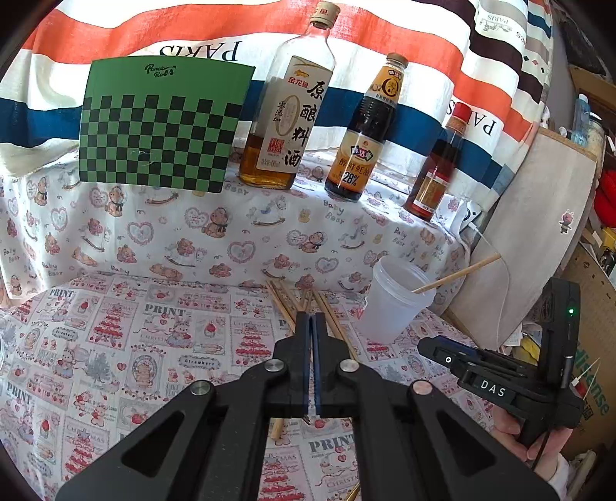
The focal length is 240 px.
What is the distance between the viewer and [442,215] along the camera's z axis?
0.481 m

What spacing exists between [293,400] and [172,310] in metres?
0.249

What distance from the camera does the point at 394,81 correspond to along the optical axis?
0.805 feet

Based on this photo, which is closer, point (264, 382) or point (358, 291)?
point (264, 382)

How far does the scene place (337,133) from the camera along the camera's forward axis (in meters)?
0.335

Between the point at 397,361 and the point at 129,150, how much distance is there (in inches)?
16.52

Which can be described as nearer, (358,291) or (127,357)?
(127,357)

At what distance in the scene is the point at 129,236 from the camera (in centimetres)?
22.8

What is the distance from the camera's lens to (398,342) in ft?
1.111

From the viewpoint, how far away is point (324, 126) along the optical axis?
315 mm

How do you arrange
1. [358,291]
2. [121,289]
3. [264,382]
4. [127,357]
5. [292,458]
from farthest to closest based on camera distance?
[358,291], [121,289], [127,357], [292,458], [264,382]

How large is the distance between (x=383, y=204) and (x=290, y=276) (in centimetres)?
20.8

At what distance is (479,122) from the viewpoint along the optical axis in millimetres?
302

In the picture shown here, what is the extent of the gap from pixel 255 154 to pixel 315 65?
0.127m

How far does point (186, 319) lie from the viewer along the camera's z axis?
25.2cm

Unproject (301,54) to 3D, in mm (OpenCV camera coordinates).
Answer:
(-6, -220, 185)

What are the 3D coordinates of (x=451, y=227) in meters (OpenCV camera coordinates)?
(0.314, -0.065, 0.443)

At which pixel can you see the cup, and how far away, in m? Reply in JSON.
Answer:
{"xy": [392, 305], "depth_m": 0.284}
